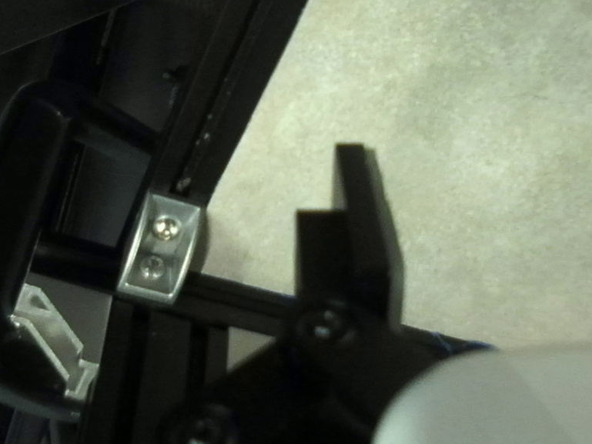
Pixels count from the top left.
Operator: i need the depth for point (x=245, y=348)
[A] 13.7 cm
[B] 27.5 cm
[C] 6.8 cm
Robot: [B] 27.5 cm
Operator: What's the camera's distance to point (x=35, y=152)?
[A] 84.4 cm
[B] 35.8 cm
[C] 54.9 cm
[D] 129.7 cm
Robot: [B] 35.8 cm
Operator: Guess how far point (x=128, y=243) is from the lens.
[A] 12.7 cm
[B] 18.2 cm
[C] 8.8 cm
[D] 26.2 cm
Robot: [D] 26.2 cm
